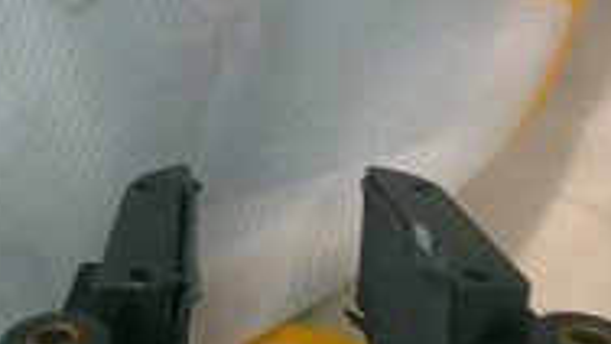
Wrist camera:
For this image, determine the depth of the spot at x=593, y=270. A rough figure will do. Don't use digits. -> One hundred forty-nine millimetres.
distance camera the cloth at x=21, y=66
A rough figure will do. Don't use digits. -> One hundred forty-nine millimetres.
Give an estimate of the distance between the cloth at x=21, y=66 and the spot at x=593, y=270. A rough figure will do. Don't use digits. -> One hundred twenty-eight millimetres.
How far is the spot at x=567, y=319 from me, looking through this camera? A rough figure will do. Don't use digits. -> Seventy-eight millimetres.
How far is the spot at x=570, y=258 from where the picture was taken? A rough figure will do. Don't use digits. -> One hundred fifty-two millimetres.
Tell me if the spot at x=251, y=160 is beyond 80 millimetres from the camera. True or false? -> True.
What is the depth value of the spot at x=1, y=131? A rough figure will do. Don't use digits. -> One hundred forty-seven millimetres.
